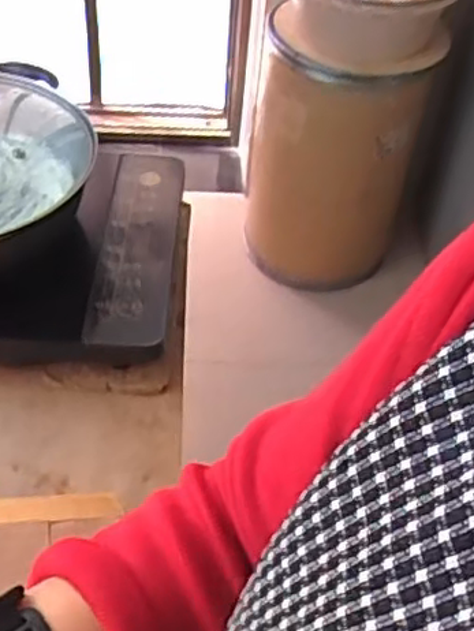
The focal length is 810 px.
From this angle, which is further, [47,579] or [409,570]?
[47,579]

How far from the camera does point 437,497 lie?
0.760ft

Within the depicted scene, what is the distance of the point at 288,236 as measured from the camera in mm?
1900

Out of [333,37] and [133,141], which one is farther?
[133,141]

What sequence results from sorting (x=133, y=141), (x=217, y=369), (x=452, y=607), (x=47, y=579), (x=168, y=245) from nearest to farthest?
(x=452, y=607) < (x=47, y=579) < (x=168, y=245) < (x=217, y=369) < (x=133, y=141)

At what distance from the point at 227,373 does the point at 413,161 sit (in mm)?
671

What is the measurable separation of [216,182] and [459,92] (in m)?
0.737

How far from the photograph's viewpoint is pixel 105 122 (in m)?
2.297

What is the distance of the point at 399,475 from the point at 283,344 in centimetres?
158.1

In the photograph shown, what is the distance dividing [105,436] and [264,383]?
1.060 m

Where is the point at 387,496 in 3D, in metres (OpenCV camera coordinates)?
(0.046, 0.055, 0.249)

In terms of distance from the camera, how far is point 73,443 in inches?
27.22

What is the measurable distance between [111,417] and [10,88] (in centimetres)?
36.6

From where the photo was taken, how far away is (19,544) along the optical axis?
1.910 feet

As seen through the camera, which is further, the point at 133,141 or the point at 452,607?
the point at 133,141

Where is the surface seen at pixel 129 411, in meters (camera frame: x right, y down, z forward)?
(-0.096, 0.086, 0.722)

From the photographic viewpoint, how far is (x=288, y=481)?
13.94 inches

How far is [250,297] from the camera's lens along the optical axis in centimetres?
194.8

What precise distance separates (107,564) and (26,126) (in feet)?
2.011

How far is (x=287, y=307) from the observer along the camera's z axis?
6.319 ft

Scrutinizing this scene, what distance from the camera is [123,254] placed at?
0.771m

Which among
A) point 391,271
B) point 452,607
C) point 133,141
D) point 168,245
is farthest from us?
point 133,141

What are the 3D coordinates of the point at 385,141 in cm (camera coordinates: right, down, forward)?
(32.0, -37.5, 175.5)
